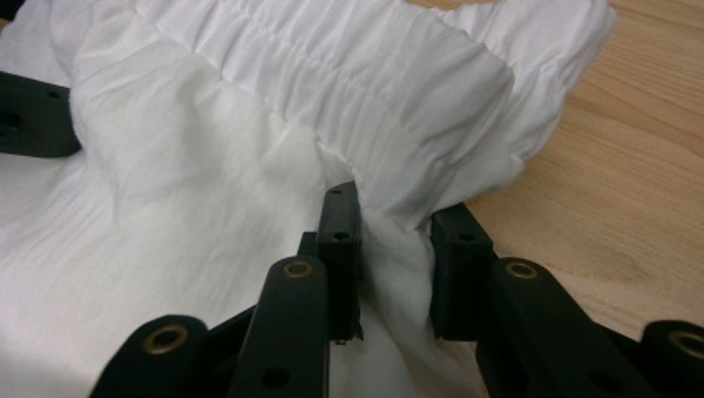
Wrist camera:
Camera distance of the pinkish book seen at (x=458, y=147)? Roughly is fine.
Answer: No pinkish book in view, so I can't say.
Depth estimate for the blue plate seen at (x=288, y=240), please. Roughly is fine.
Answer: This photo doesn't show any blue plate.
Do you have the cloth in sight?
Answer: Yes
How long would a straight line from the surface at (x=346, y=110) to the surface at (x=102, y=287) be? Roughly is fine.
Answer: 3 inches
